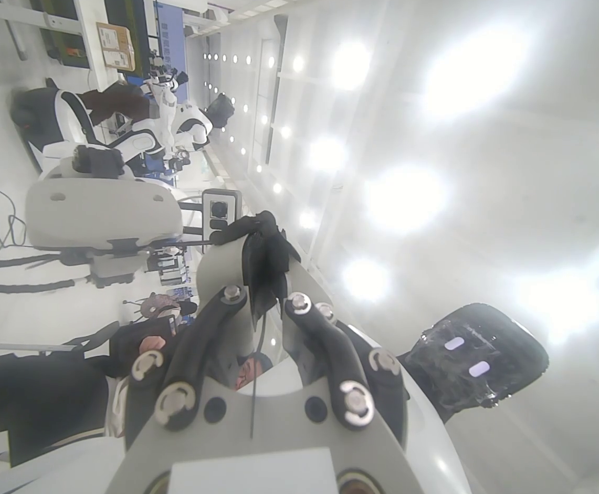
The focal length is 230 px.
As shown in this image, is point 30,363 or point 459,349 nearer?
point 459,349

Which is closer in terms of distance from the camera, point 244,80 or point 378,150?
point 378,150

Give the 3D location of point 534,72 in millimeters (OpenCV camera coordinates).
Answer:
(2314, -1761, 2625)

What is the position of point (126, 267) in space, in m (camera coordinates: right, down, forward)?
(-0.121, 0.014, 0.149)

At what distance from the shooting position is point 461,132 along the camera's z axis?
3152 millimetres

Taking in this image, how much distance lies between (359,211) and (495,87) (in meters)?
2.240

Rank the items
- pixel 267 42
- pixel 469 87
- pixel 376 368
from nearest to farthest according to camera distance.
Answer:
1. pixel 376 368
2. pixel 469 87
3. pixel 267 42

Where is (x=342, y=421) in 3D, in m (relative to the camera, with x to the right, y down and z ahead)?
(0.010, 0.044, 0.061)

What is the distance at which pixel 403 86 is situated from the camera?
3.569 metres

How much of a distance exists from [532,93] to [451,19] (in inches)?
54.74

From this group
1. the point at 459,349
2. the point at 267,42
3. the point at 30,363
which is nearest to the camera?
the point at 459,349

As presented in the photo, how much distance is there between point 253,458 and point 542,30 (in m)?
4.049

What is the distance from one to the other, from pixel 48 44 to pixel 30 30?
248mm

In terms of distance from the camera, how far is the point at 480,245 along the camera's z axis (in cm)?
317.4

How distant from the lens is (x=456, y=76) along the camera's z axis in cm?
310.3

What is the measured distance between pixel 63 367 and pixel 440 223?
393.3cm

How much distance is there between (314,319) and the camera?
8.6 cm

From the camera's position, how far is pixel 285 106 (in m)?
5.529

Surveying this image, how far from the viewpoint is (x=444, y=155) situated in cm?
332.5

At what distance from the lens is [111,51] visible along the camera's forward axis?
1353mm

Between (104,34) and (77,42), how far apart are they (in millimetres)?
1295

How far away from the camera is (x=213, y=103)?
199.6 cm

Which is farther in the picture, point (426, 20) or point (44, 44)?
point (426, 20)
